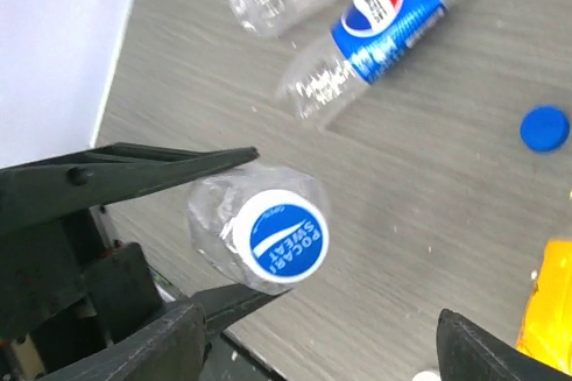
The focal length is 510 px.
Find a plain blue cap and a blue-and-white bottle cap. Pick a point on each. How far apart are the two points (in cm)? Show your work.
Plain blue cap: pixel (545, 121), depth ≈ 33.4 cm
Blue-and-white bottle cap: pixel (279, 224), depth ≈ 16.6 cm
Difference in the image plane ≈ 18.1 cm
Depth difference = 33.4 - 16.6 = 16.8 cm
Total distance = √(difference in the image plane² + depth difference²) = √(18.1² + 16.8²) = 24.7 cm
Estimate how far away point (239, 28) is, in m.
0.519
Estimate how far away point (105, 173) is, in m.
0.203
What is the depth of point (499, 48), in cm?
36.4
